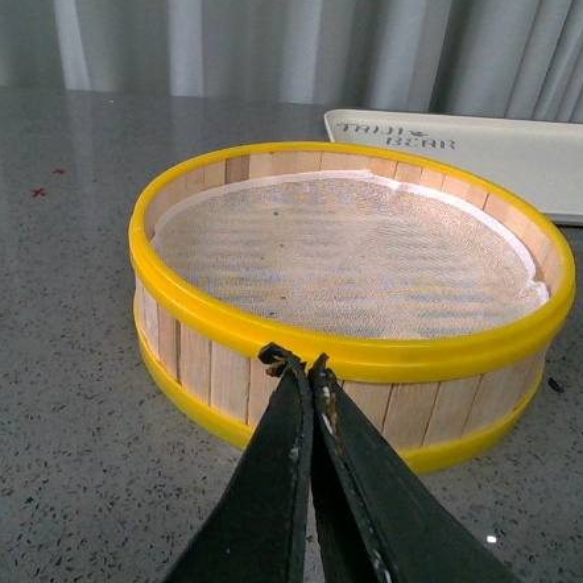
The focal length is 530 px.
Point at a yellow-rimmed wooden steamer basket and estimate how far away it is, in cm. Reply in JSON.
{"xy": [445, 395], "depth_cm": 19.4}
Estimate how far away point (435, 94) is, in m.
0.742
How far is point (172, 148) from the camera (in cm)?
54.3
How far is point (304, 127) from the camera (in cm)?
63.9
